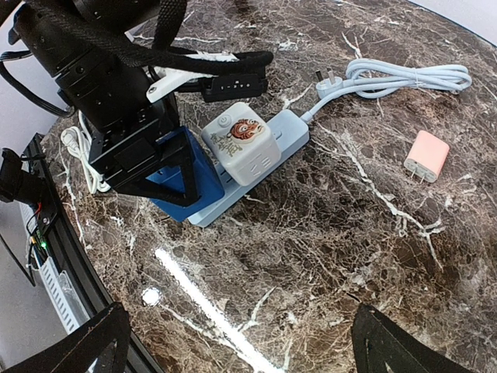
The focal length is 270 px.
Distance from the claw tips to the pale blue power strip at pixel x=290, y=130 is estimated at 24 centimetres.
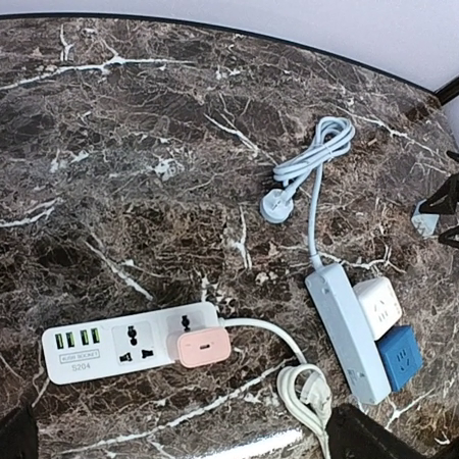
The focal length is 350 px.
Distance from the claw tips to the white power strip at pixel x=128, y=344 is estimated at 21 centimetres.
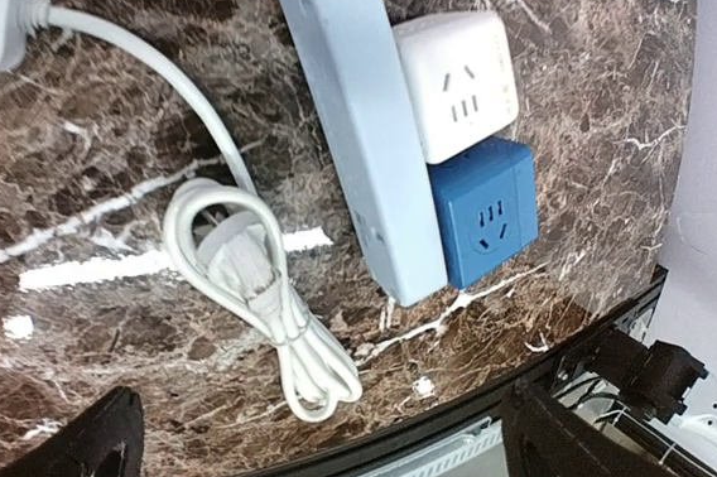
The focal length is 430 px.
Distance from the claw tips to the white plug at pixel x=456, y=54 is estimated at 14 centimetres.
